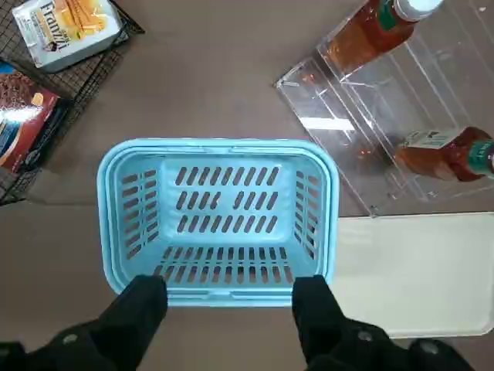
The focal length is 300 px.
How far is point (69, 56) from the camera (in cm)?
49.9
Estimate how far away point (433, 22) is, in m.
0.54
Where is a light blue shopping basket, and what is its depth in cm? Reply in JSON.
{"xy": [227, 218], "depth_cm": 58.6}
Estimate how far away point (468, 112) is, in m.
0.56
